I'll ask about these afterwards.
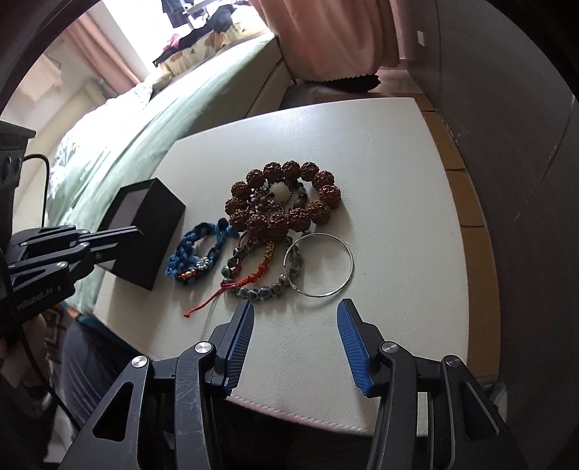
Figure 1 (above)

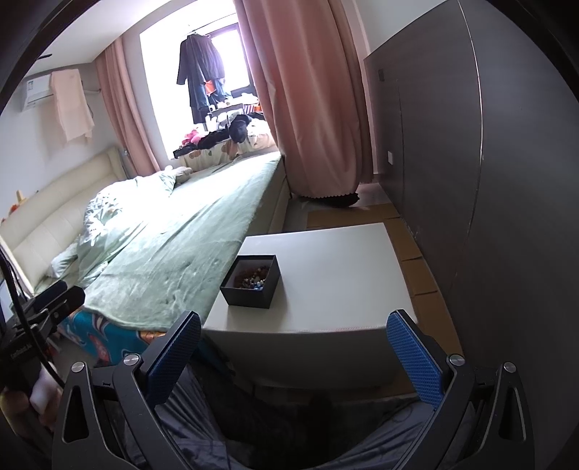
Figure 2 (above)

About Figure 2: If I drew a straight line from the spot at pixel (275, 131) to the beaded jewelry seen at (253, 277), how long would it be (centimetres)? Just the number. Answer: 141.7
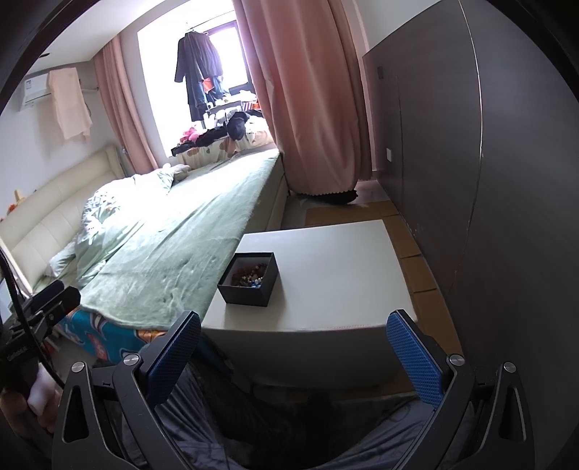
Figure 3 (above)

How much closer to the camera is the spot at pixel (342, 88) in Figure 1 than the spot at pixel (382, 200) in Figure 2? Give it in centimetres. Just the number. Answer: 61.2
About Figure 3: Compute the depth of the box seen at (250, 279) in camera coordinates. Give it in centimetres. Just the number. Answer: 50.3
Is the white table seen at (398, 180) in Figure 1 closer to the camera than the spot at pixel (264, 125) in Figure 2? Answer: Yes.
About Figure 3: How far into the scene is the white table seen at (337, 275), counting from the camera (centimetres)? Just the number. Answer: 49.3
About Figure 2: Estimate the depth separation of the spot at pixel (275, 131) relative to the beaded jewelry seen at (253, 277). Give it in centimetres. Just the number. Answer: 103.1
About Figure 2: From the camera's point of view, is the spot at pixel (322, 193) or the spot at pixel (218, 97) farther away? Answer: spot at pixel (218, 97)
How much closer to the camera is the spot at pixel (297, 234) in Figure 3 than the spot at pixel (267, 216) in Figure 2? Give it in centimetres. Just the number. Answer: 42.8
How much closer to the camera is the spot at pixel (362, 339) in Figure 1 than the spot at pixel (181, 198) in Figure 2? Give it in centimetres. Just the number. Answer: 127.0
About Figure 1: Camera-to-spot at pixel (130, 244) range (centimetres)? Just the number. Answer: 18.4
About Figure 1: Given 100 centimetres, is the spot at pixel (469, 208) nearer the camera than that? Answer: Yes.
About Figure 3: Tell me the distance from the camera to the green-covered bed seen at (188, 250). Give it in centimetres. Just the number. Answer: 71.6
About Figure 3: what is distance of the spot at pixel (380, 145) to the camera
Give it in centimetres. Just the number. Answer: 156.4
